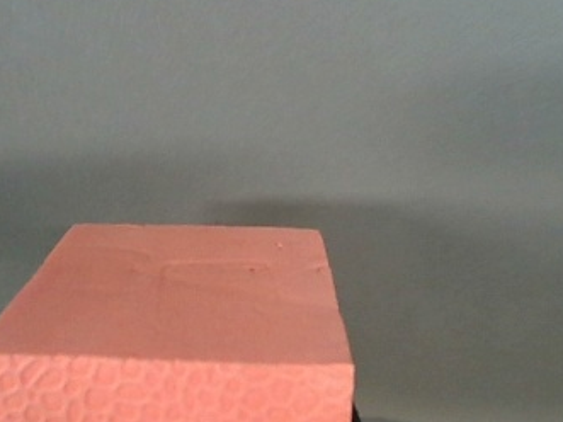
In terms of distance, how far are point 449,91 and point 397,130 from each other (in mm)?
19

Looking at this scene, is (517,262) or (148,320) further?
(517,262)

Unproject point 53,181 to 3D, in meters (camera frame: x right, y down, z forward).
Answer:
(-0.075, -0.010, 0.211)

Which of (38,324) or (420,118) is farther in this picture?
(420,118)

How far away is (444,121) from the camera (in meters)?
0.202

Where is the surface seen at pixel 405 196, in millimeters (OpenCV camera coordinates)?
(38, -5, 208)

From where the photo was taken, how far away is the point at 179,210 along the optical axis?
212 mm

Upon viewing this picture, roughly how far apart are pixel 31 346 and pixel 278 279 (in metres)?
0.047

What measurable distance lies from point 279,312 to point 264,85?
0.329 feet

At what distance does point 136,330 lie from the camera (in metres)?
0.107

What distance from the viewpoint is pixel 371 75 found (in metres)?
0.199

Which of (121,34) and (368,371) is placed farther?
(368,371)

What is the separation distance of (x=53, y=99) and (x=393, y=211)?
0.113 meters

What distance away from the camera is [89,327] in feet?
0.355

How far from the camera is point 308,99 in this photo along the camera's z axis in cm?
20.1

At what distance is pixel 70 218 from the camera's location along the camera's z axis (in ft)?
0.701

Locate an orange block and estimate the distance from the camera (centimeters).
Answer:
(169, 368), 10.0 centimeters

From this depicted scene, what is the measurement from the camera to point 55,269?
5.08 inches
